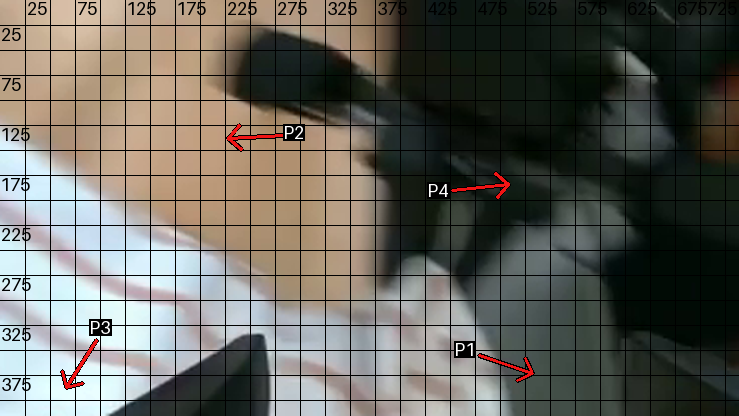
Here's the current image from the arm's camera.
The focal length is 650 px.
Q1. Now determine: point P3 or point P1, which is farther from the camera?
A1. point P1

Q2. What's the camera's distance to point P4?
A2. 216mm

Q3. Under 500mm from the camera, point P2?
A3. yes

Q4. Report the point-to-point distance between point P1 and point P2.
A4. 1860mm

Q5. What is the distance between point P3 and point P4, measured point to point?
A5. 176mm

